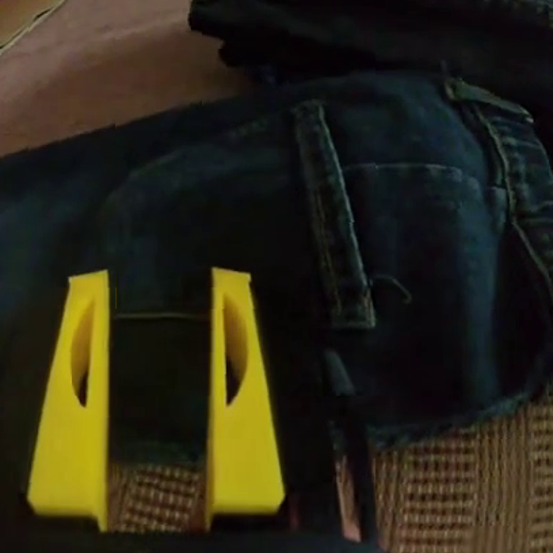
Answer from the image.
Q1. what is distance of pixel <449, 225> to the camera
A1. 0.232 m

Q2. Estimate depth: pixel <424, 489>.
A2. 0.230 m

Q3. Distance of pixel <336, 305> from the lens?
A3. 0.227 m

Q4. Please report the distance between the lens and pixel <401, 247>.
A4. 0.238 m

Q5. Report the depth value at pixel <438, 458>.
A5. 0.239 m

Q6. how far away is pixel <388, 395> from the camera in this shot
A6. 0.221 m

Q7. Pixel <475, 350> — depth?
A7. 0.217 m

